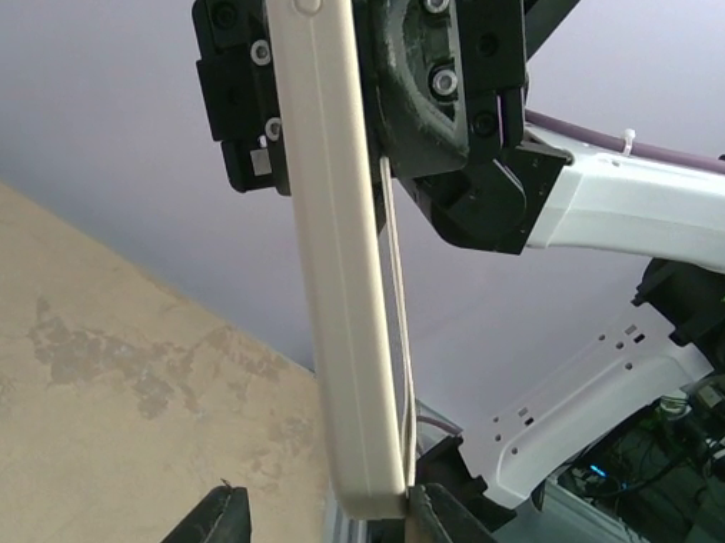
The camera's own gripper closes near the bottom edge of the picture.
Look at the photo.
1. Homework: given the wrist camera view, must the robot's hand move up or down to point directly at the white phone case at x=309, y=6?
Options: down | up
up
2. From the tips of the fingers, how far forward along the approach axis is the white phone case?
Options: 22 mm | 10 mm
22 mm
